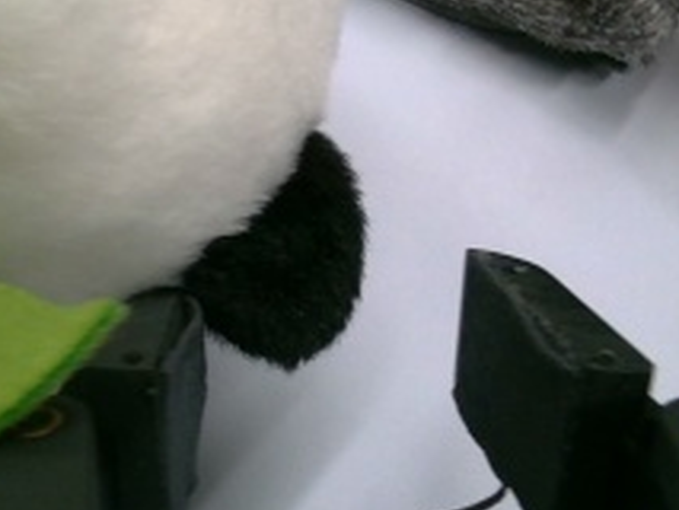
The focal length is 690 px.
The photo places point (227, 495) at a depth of 13.1 centimetres.
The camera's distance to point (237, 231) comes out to 11.2 centimetres.
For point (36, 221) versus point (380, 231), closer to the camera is point (36, 221).
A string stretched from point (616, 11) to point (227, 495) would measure 20.0 centimetres.
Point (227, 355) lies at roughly 14.8 centimetres from the camera.
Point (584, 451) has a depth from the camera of 7.4 centimetres.
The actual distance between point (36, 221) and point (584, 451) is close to 7.0 centimetres.
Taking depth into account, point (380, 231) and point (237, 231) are 7.8 centimetres apart.
